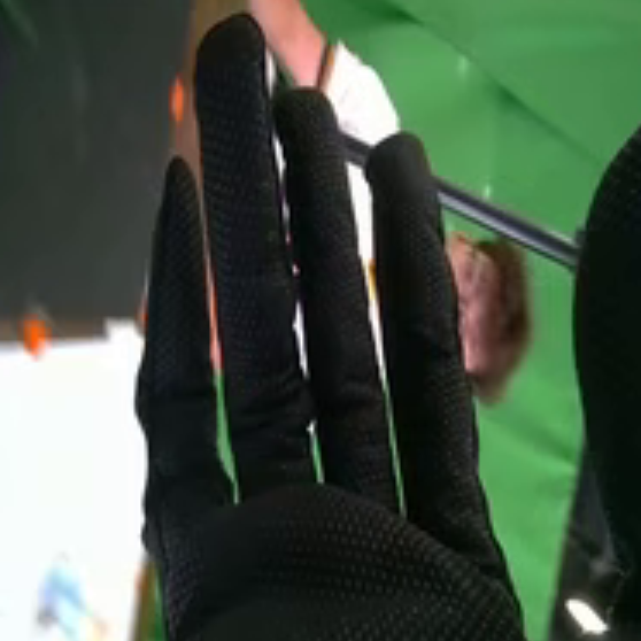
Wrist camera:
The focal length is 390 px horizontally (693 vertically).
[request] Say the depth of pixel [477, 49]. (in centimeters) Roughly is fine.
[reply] Pixel [477, 49] sits about 101 cm away.
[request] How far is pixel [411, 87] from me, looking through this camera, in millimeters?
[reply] Its depth is about 1007 mm.
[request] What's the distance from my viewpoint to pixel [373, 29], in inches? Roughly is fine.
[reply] It's about 40 in away.
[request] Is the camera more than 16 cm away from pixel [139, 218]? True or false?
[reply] True
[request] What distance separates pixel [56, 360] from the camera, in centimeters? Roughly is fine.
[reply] Around 23 cm.
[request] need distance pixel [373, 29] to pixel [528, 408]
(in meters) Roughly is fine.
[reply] Close to 0.81 m.
